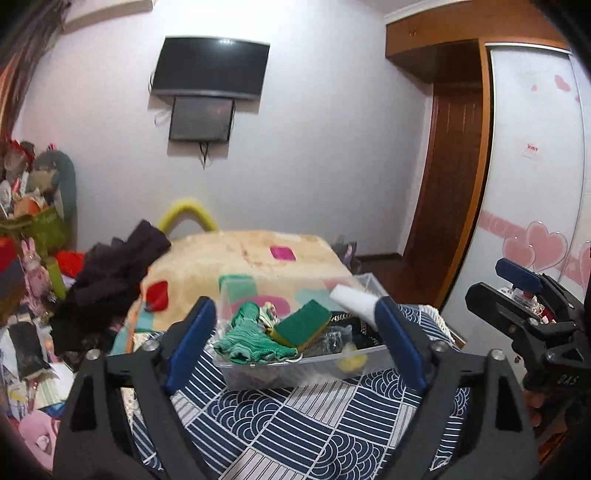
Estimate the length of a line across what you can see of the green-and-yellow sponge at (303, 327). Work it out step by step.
Physical size ≈ 4.1 cm
Edge pixels: (290, 314), (315, 339)
Size in pixels = √((315 − 290)² + (339 − 314)²) = 35 px
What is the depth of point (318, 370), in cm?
23.9
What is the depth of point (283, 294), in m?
0.37
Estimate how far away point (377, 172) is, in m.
1.91
